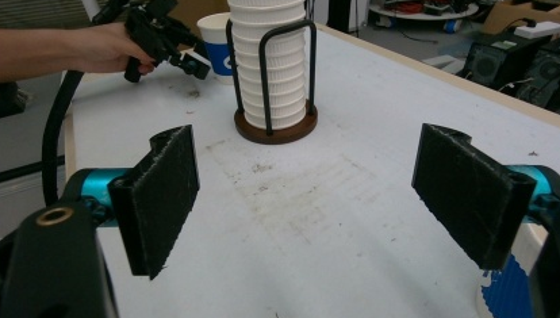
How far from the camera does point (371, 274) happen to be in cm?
21.9

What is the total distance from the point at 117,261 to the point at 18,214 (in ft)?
4.150

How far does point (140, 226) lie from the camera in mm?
71

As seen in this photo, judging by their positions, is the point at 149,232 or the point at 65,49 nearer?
the point at 149,232

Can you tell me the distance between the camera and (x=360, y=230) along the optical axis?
0.249 meters

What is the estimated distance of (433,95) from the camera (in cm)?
41.8

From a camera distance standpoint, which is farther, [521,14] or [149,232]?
[521,14]

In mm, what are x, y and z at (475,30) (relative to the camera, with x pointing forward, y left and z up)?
(2602, -1757, 1156)

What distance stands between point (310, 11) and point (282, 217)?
1254mm

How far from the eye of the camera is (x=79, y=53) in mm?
391

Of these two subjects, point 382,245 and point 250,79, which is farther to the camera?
point 250,79

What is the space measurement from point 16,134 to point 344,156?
1.927 metres

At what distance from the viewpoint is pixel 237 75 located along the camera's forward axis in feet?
1.145

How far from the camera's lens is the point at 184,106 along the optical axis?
0.430 meters

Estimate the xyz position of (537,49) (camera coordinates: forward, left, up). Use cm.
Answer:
(137.7, -122.7, 52.2)

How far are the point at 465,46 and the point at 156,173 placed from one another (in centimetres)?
286.0

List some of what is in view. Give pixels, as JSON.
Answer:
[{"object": "black wire cage", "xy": [275, 123]}]

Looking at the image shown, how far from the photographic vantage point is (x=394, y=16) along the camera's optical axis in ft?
8.937
